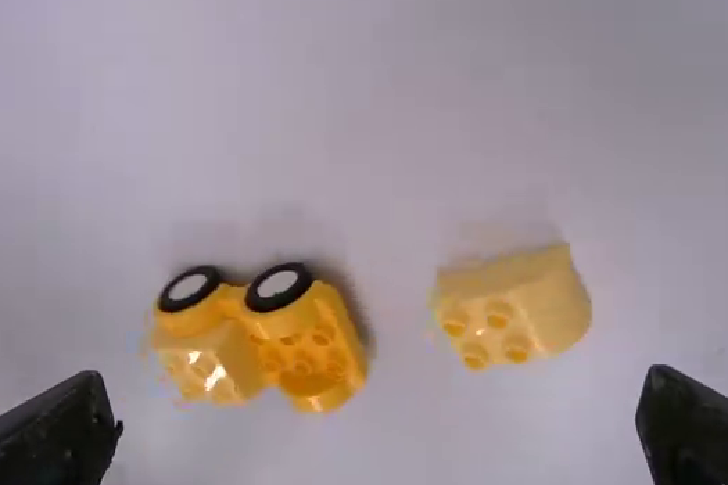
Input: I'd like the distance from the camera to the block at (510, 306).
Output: 7.0 inches
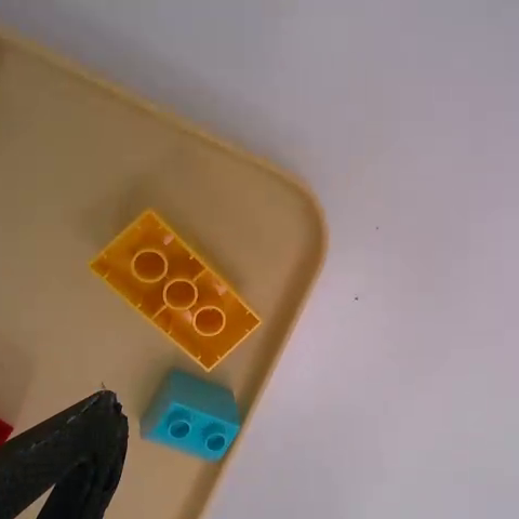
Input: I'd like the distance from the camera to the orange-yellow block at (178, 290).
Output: 6.7 inches
